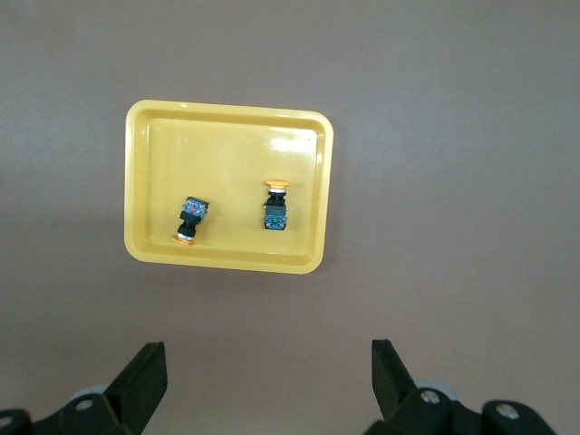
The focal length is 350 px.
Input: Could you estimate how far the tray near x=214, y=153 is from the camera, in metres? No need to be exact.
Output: 0.59 m
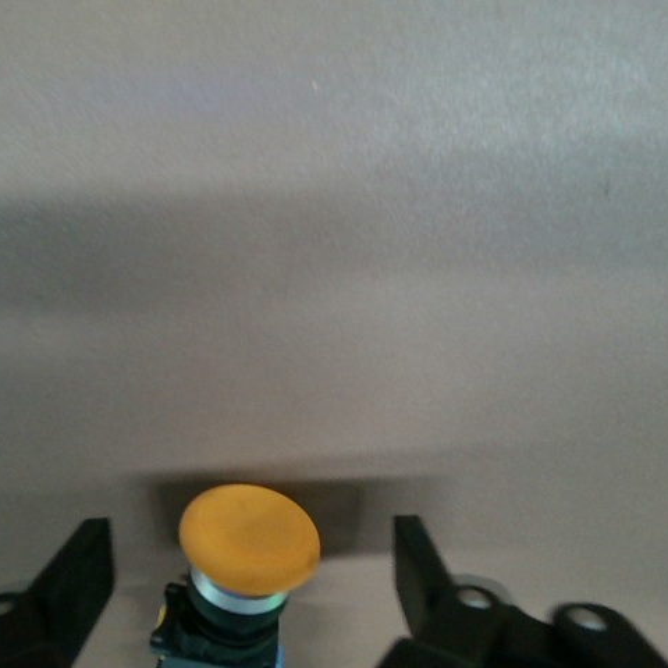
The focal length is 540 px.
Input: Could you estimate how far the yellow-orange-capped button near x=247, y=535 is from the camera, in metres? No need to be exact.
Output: 0.15 m
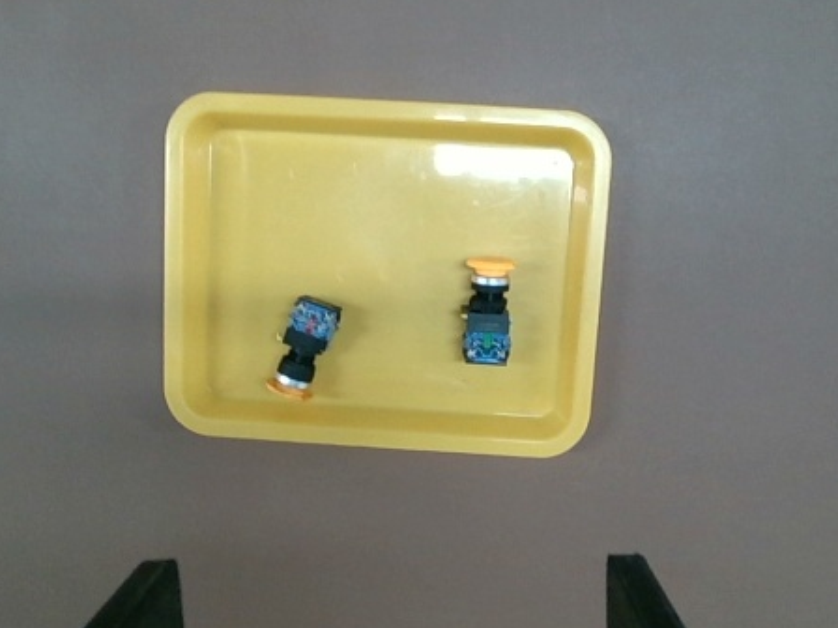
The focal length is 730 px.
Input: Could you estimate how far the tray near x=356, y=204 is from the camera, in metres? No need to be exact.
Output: 0.57 m
